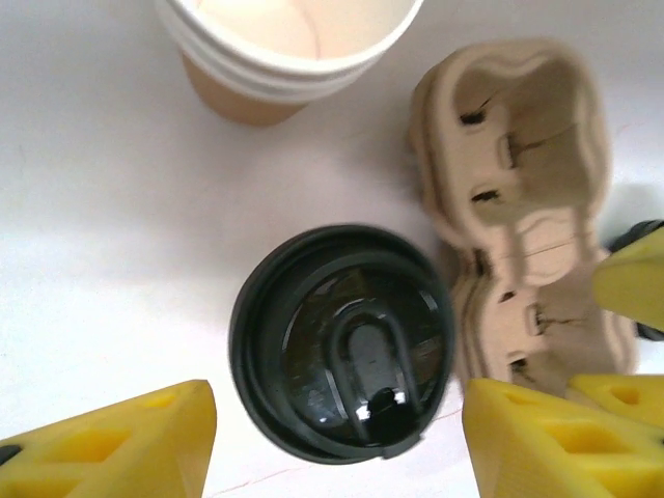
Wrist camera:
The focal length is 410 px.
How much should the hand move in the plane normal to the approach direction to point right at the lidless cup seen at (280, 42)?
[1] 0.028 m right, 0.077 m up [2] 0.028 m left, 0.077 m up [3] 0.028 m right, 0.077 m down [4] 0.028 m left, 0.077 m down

2

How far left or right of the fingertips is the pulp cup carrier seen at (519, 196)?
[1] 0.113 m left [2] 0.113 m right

2

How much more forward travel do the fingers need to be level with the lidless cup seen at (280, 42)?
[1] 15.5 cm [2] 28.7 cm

1

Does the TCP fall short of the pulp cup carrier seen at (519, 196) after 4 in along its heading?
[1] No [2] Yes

2

